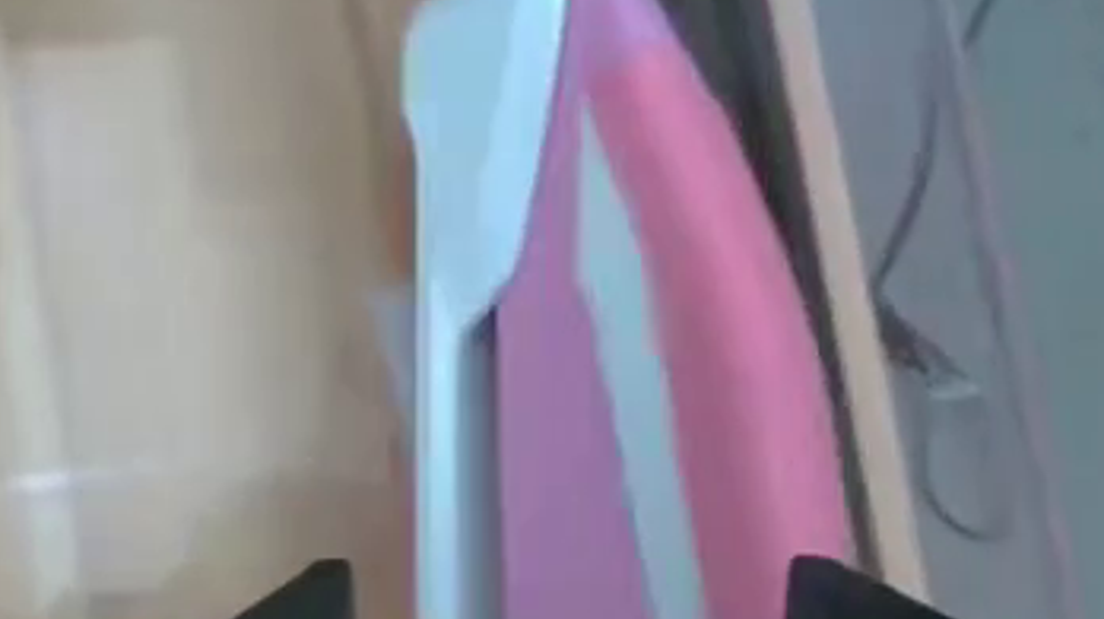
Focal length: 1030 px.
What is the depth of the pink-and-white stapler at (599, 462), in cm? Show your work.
Actual span ≈ 6.6 cm
Edge pixels: (418, 465), (840, 460)
Span in pixels = √((840 - 418)² + (465 - 460)²) = 422 px
Distance from the camera = focal length × actual span / span in pixels = 1030 × 6.6 / 422 = 16.1 cm
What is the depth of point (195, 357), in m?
0.20
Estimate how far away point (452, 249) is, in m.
0.17
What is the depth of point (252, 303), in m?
0.20
